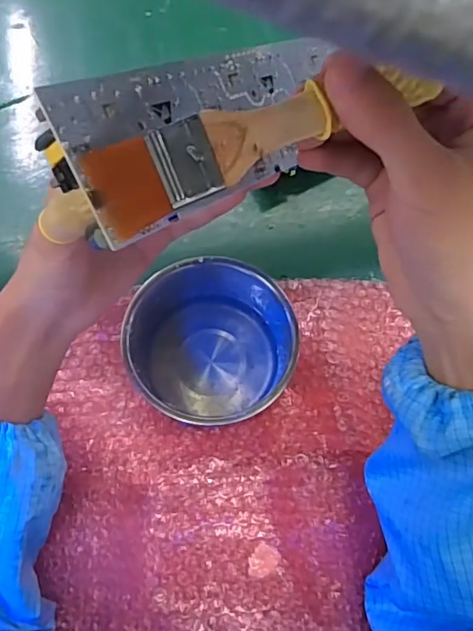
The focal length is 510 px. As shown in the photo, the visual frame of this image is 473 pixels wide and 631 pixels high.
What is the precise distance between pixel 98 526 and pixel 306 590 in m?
0.157

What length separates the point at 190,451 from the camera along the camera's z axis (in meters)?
0.388

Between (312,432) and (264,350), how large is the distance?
2.95 inches

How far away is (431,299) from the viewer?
0.229 m

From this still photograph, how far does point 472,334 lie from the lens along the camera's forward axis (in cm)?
22.7

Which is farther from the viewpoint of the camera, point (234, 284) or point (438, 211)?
point (234, 284)

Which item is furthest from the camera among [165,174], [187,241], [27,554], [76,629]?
[187,241]

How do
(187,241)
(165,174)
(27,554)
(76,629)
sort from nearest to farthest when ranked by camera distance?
(165,174), (27,554), (76,629), (187,241)

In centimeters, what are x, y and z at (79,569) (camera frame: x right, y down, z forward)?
(-11.5, 18.6, 35.9)

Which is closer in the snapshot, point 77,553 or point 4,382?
point 4,382

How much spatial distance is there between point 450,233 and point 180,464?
10.32 inches

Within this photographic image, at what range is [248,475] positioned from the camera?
38.5cm

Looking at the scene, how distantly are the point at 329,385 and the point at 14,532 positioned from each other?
234mm

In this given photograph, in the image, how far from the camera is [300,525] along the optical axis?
35.5 centimetres

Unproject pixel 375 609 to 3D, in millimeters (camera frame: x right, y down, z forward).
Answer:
(95, 201, 344)

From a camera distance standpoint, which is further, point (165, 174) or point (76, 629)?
point (76, 629)

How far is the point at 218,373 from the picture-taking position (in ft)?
1.337

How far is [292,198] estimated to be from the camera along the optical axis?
529 millimetres

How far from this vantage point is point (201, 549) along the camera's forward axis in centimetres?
36.3

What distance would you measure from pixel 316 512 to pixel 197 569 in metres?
0.096

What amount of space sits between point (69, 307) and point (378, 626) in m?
0.290

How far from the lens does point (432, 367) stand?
0.264m

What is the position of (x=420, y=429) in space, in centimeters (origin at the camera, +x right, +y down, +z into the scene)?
(8.9, 5.6, 25.1)
